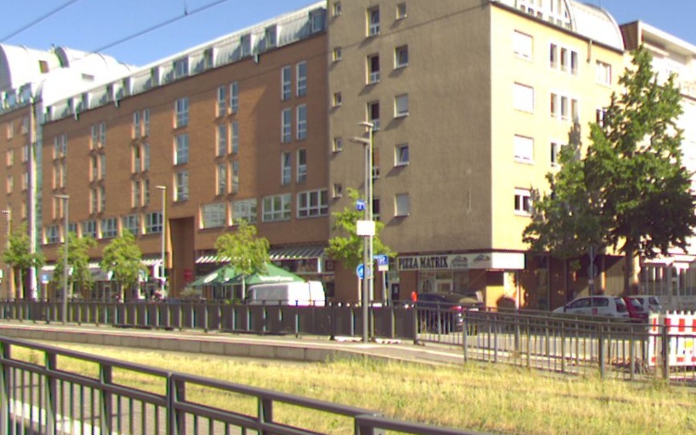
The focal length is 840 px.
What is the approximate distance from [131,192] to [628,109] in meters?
43.7

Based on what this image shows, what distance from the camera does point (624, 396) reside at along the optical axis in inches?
447

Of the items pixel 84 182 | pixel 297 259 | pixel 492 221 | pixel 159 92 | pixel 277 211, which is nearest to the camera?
pixel 492 221

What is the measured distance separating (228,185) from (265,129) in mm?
5598

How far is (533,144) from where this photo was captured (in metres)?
45.1

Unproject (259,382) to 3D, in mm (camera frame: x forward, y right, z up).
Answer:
(13835, -1409, -2607)

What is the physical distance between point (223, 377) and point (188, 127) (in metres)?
53.4

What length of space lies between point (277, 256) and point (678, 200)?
1046 inches

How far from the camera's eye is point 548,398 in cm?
1130

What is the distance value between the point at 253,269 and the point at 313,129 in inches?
403

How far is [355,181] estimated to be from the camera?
166 ft

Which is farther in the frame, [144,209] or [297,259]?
[144,209]

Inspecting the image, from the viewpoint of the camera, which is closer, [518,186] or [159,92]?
[518,186]

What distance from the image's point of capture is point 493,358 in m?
16.5

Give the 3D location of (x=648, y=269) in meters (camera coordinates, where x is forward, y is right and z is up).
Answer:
(55.20, 20.37, -3.35)

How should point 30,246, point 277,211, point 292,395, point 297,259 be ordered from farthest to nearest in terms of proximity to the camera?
point 30,246 > point 277,211 > point 297,259 > point 292,395

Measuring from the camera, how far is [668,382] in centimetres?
1160

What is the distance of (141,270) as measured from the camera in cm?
5917

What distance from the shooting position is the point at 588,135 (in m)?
48.5

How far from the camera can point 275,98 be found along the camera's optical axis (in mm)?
58104

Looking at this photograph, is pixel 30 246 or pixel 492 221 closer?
pixel 492 221

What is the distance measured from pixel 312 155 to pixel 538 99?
15737 millimetres

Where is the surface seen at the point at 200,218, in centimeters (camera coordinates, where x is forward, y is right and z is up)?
(6483, -1073, -15)
